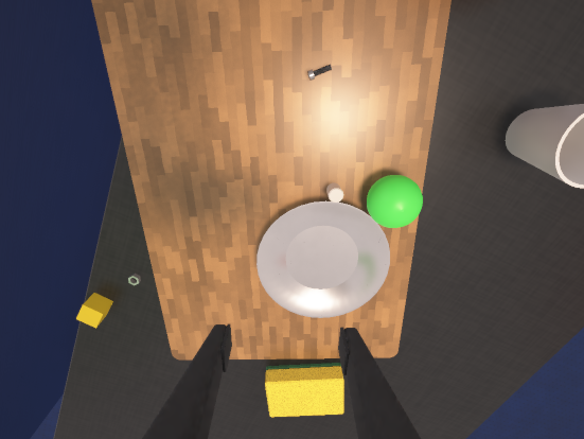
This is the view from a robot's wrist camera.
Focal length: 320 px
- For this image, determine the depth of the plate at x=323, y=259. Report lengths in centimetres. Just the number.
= 40.0
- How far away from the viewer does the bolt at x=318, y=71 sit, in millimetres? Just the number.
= 321
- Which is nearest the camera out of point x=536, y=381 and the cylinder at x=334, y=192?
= cylinder at x=334, y=192
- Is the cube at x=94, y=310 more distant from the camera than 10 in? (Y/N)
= Y.
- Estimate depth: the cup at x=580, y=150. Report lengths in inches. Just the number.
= 12.6
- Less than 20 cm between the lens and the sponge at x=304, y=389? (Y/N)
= N.
